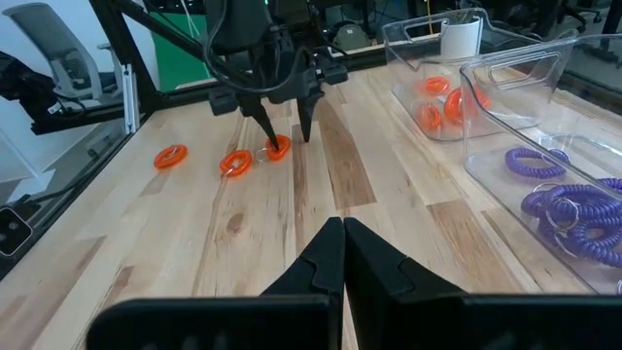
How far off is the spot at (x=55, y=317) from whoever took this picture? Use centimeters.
28.2 cm.
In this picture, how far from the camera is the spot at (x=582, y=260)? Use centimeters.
I'd estimate 23.0 cm.
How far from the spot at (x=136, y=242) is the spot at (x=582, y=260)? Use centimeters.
Around 41.5 cm, point to point.
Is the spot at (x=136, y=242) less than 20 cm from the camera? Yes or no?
No
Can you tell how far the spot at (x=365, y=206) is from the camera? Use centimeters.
33.3 cm from the camera.
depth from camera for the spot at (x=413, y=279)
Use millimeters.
I'd estimate 64 mm.
